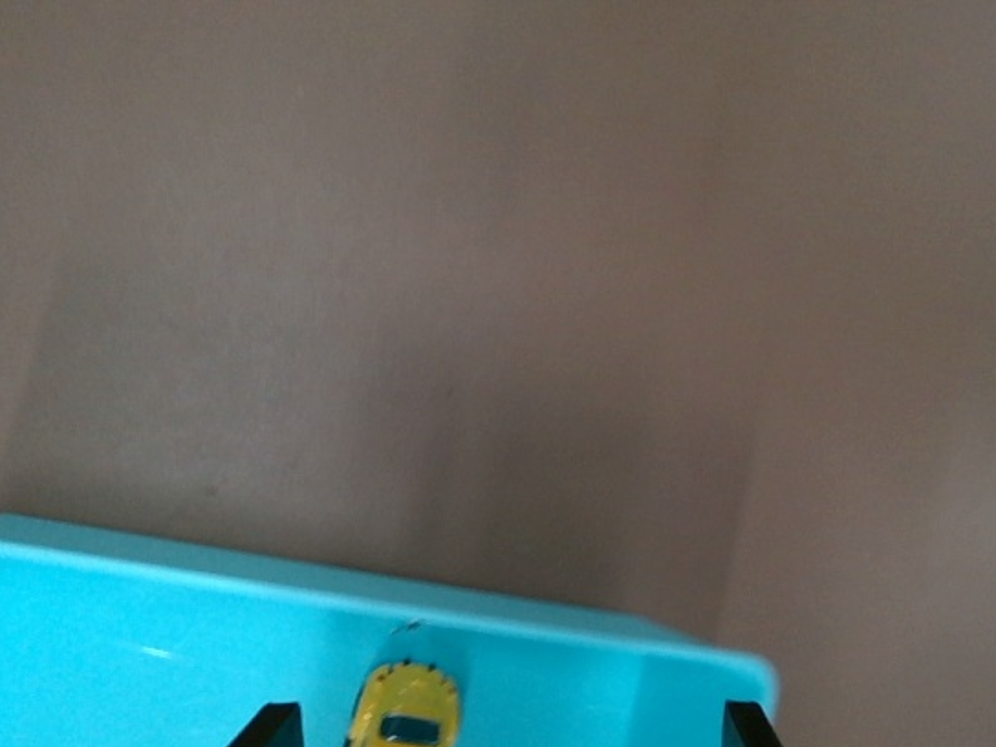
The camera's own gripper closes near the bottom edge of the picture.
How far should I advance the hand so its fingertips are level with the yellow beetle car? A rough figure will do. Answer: About 4 inches, forward only.
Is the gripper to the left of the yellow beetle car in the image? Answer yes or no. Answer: No.
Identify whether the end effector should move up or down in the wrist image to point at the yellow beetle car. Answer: Go down.
